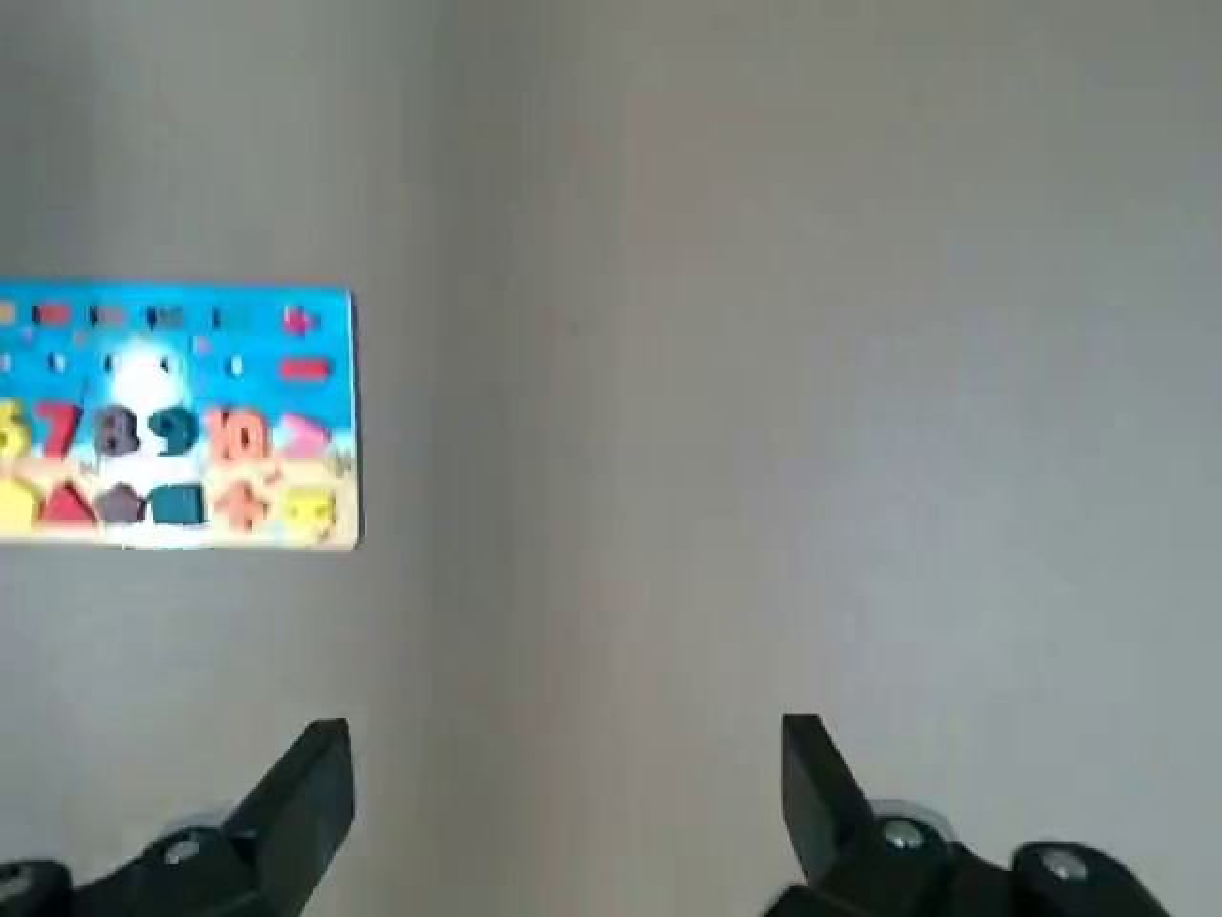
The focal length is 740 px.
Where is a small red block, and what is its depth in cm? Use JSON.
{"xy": [298, 367], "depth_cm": 49.9}
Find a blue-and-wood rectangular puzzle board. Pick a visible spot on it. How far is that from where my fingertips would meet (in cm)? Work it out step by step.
Where the fingertips would meet: pixel (572, 721), depth ~ 15.6 cm
Blue-and-wood rectangular puzzle board: pixel (180, 415), depth ~ 50.3 cm
Forward = object depth - fingertip depth = 50.3 - 15.6 = 34.7 cm
Right of the fingertips ~ -28.8 cm
Down from the fingertips ~ -8.6 cm
Total distance = sqrt(forward**2 + right**2 + down**2) = sqrt(34.7**2 + (-28.8)**2 + (-8.6)**2) = 45.9 cm
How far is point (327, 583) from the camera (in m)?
0.527
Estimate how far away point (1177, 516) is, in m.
0.511
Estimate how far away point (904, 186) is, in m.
0.477
